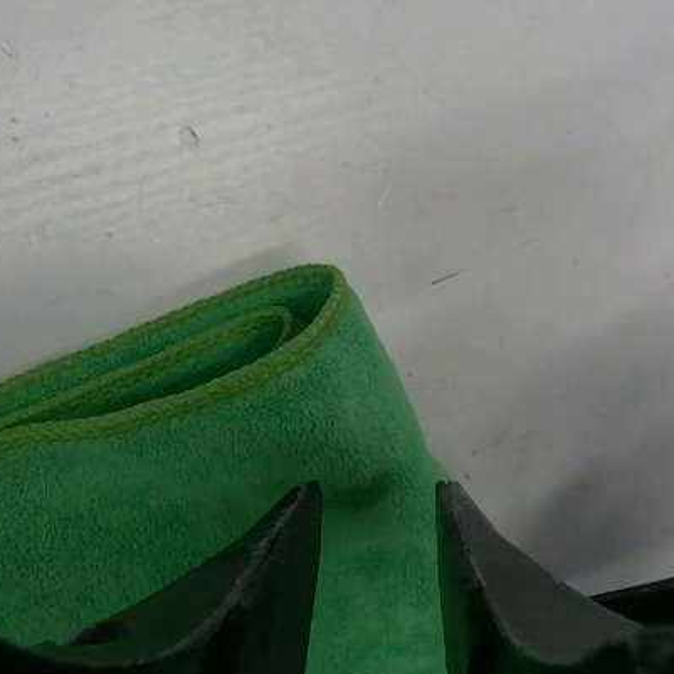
The green towel located at (32,506) is positioned to the gripper's left.
